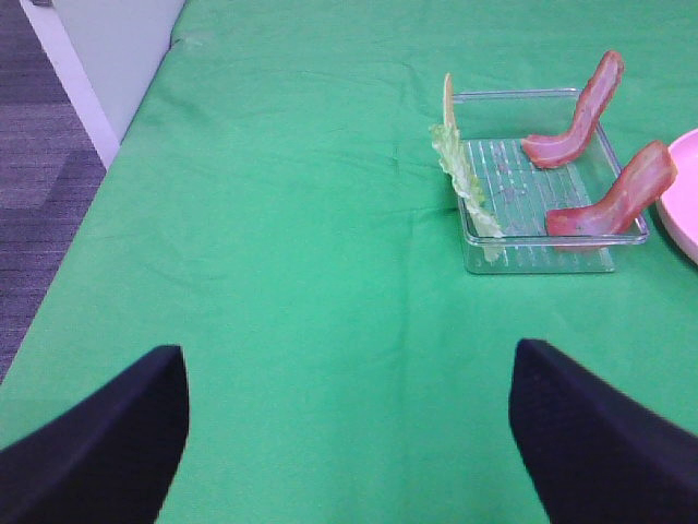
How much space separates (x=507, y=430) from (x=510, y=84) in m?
0.404

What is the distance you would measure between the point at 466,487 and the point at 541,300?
157 mm

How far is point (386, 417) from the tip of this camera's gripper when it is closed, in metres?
0.264

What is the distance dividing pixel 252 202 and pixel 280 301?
11.9 cm

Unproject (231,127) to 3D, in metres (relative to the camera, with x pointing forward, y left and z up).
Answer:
(0.587, 0.125, 0.121)

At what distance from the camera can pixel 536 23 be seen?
2.296 feet

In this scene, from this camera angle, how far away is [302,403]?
0.376m

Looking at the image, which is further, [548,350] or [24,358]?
[24,358]

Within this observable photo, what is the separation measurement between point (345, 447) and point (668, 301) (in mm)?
270

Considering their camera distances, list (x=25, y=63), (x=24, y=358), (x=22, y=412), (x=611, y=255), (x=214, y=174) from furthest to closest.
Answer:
(x=25, y=63), (x=214, y=174), (x=611, y=255), (x=24, y=358), (x=22, y=412)

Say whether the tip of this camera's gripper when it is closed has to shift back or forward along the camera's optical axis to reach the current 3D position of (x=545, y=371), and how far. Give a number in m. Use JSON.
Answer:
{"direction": "back", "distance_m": 0.018}

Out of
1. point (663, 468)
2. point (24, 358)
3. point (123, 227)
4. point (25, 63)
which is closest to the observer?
point (663, 468)

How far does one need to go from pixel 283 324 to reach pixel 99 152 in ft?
1.058

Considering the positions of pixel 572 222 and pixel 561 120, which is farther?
pixel 561 120

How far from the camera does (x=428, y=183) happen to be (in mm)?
514

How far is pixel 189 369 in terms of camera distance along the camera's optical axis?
0.397m

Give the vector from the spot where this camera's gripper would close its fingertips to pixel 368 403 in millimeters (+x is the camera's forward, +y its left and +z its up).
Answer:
(253, -15, -83)

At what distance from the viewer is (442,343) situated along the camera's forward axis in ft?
1.320

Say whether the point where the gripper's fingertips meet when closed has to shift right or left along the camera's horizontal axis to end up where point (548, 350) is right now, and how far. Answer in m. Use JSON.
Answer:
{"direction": "right", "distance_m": 0.041}

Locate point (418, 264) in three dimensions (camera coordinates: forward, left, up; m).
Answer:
(0.451, -0.060, -0.022)

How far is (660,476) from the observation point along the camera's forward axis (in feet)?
0.226

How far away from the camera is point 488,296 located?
42.8cm

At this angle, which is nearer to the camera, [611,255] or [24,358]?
[24,358]

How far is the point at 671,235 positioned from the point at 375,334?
0.830ft

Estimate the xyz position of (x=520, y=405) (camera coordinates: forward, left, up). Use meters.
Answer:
(0.115, -0.037, -0.036)

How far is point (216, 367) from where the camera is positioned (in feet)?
1.304

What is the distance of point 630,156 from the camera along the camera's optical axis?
52.6 centimetres
